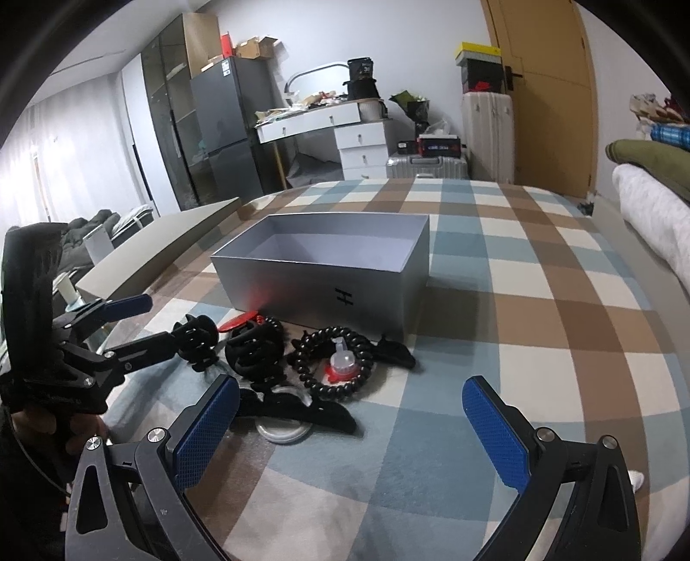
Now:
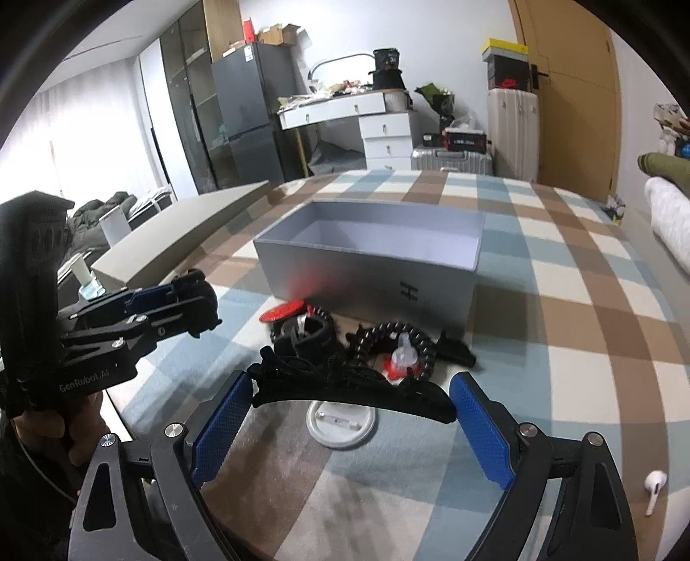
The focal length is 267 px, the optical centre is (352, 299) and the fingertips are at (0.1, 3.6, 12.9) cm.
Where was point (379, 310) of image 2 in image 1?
[324, 317]
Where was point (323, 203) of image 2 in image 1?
[279, 216]
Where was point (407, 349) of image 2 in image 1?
[343, 352]
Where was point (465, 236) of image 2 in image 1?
[409, 240]
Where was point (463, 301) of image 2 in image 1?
[397, 304]
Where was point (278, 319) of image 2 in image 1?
[234, 329]
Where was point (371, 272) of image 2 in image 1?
[309, 281]
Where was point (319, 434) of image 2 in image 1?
[265, 431]
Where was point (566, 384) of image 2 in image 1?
[517, 383]
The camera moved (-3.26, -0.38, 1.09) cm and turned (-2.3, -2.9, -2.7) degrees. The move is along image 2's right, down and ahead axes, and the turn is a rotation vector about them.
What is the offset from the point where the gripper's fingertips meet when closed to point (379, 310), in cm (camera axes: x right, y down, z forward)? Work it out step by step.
Same point in image 1: (324, 317)
Lens distortion: small
With the camera's turn undone = (324, 317) rotated by (2.3, 2.9, 2.7) degrees = (337, 305)
Shift in x = 337 − 379 = -42 px
Pixels from centre = 337 − 352 = -15 px
Depth = (focal length × move right − pixels from centre × move ahead) ÷ shift = (267 × (-3.26) − (-15) × 1.09) ÷ (-42) = (-870.42 − (-16.35)) ÷ (-42) = -854.07 ÷ (-42) = 20.3 cm
Right of the camera = (x − centre x) × depth ÷ focal length = (379 − 352) × 20.3 ÷ 267 = 2.1 cm
Down from the camera = (y − centre y) × depth ÷ focal length = (310 − 299) × 20.3 ÷ 267 = 0.8 cm
Offset = (right, down, depth) − fingertips = (2.1, 0.8, 20.3) − (0.1, 3.6, 12.9) = (2.0, -2.8, 7.4) cm
Is that point where the fingertips would close? no
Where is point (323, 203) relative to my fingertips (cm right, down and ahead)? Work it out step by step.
Same point in image 1: (279, 216)
Lens distortion: too large to triangulate
Depth ≈ 27.1 cm
Right of the camera ≈ -3.1 cm
Down from the camera ≈ -10.3 cm
Offset = (right, down, depth) − fingertips = (-3.1, -10.3, 27.1) − (0.1, 3.6, 12.9) = (-3.2, -13.9, 14.2) cm
Is that point where the fingertips would close? no
